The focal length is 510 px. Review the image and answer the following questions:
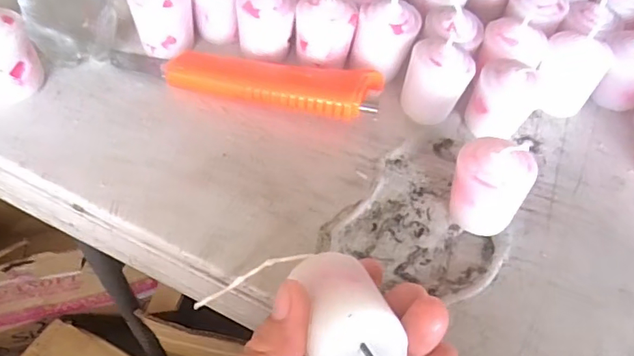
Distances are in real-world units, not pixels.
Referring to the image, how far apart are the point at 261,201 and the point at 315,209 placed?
30mm

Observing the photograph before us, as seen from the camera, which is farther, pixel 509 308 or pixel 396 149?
pixel 396 149

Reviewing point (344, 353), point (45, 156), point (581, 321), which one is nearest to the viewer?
point (344, 353)

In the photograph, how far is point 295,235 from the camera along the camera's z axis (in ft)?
0.897

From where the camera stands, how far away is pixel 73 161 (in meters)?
0.292

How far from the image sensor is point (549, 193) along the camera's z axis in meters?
0.302

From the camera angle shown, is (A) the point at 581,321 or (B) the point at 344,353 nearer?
(B) the point at 344,353

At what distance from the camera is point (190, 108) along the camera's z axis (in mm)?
317

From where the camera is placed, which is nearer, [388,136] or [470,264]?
[470,264]

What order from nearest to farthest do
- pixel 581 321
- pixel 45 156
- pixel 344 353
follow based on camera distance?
pixel 344 353, pixel 581 321, pixel 45 156

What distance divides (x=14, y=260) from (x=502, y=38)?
28.12 inches

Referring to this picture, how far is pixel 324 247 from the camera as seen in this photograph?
273 millimetres

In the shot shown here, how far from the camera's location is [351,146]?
311 millimetres

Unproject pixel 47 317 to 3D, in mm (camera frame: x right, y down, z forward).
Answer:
(-440, 228, 837)

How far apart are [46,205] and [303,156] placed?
0.152m

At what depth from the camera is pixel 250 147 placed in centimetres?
30.6

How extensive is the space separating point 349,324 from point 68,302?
0.783m

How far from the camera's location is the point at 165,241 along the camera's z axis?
0.267 metres

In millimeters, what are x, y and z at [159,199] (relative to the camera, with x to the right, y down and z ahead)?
(-86, 12, 280)

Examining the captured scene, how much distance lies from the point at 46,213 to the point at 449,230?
0.772ft

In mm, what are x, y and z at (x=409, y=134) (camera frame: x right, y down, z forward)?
(58, -28, 324)

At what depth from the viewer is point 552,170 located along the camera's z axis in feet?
1.031

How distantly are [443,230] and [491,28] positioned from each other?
0.138 metres
